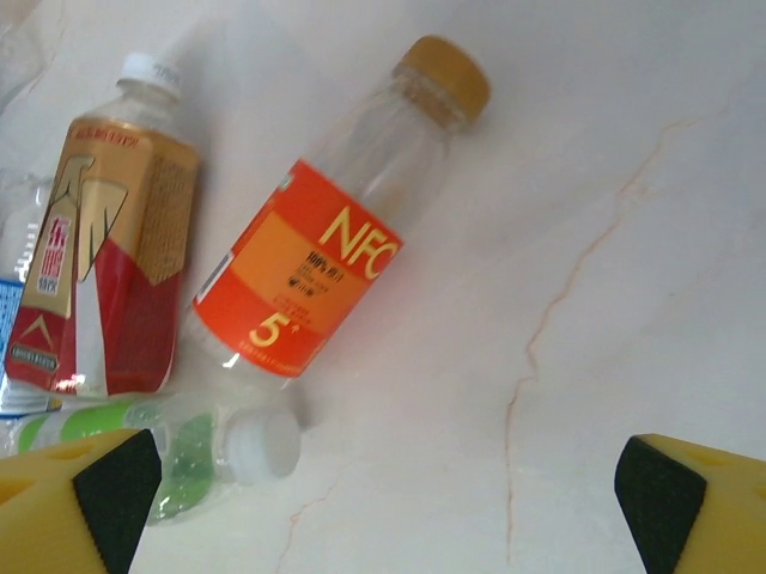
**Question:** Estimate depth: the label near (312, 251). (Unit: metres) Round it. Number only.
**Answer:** 0.18

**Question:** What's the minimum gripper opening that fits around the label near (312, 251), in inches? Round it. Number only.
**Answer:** 2

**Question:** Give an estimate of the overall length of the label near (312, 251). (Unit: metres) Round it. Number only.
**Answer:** 0.07

